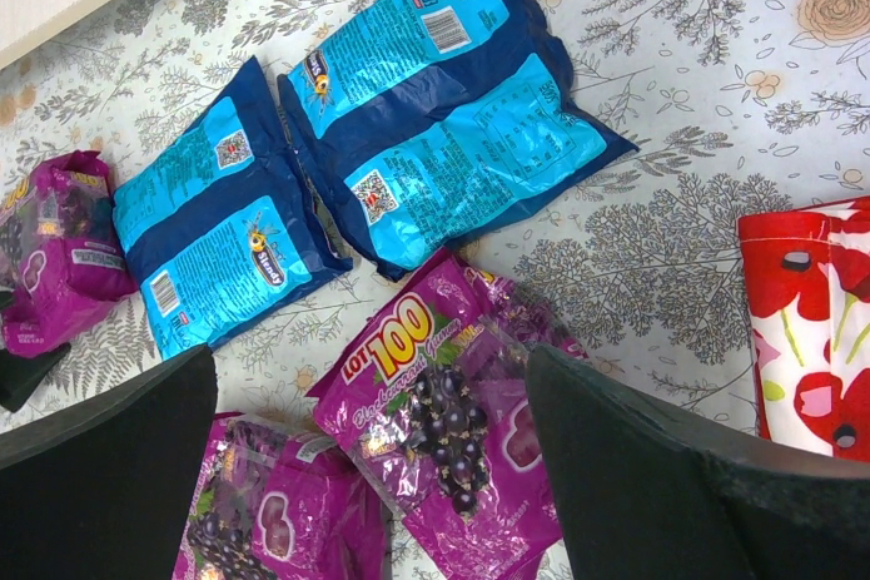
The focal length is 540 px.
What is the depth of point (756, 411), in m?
0.284
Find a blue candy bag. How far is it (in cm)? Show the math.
Pixel: (440, 125)
Edges: (320, 193), (553, 38)
Size in pixels = √((553 − 320)² + (193 − 38)²) = 280 px
Actual size ≈ 17.6 cm
Depth = focal length × actual size / size in pixels = 540 × 17.6 / 280 = 33.9 cm
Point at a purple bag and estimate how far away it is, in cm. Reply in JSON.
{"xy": [421, 410], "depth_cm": 30.2}
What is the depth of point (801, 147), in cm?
28.6
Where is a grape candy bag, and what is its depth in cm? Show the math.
Pixel: (53, 247)
Edges: (36, 166), (74, 335)
Size in pixels = √((74 − 36)² + (335 − 166)²) = 173 px
Actual size ≈ 14.8 cm
Depth = focal length × actual size / size in pixels = 540 × 14.8 / 173 = 46.2 cm
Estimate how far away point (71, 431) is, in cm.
8.4
